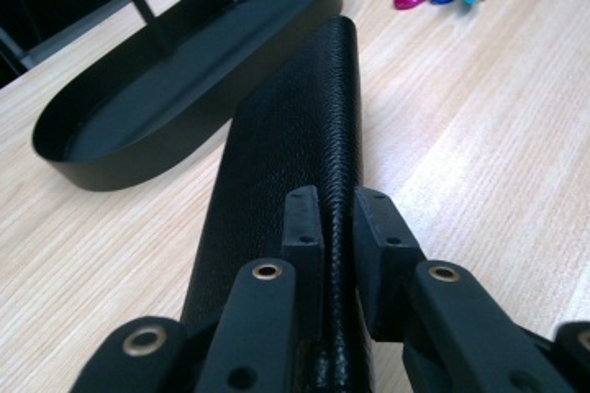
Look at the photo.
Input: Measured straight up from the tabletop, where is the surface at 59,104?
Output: 2.7 cm
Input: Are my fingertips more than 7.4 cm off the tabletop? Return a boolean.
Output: False
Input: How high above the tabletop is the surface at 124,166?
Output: 1.8 cm
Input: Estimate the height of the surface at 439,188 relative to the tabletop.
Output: 0.0 cm
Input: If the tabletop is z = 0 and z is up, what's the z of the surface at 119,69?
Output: 1.8 cm
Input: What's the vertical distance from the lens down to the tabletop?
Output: 14.9 cm
